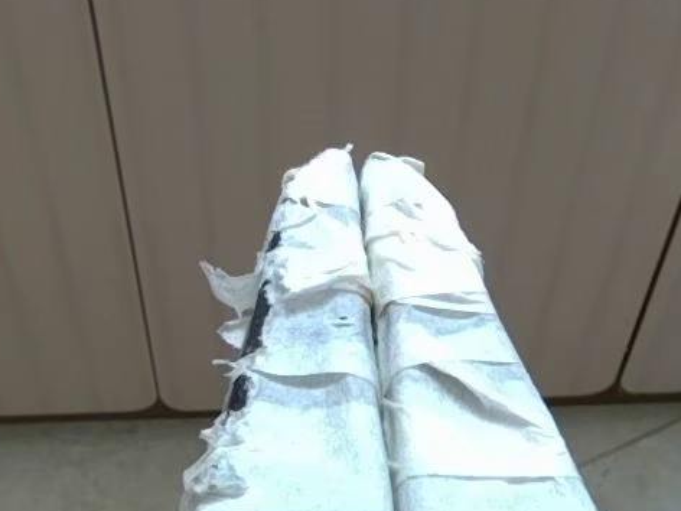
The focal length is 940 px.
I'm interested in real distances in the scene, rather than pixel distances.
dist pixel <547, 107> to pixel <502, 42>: 66 mm
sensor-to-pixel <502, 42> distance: 615 mm
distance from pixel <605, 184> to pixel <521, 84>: 120 mm
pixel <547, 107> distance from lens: 656 mm
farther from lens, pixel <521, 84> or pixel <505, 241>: pixel <505, 241>
